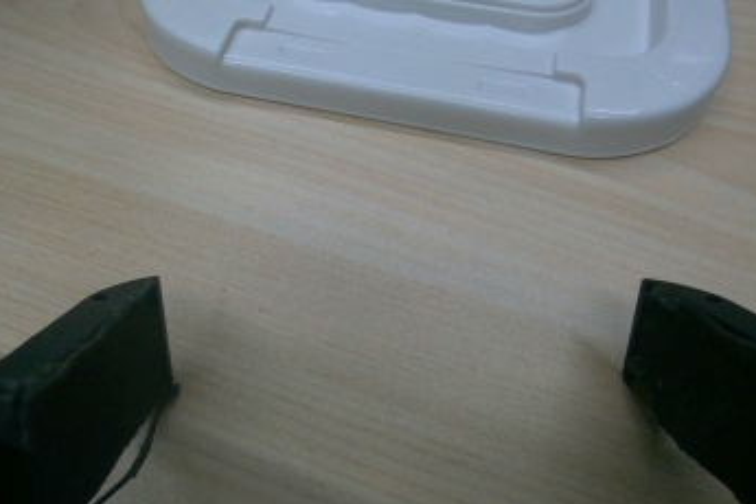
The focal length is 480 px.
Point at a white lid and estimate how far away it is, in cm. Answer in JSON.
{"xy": [461, 53], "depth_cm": 13.2}
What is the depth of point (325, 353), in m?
0.100
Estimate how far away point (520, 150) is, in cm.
12.4
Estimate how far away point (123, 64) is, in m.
0.140
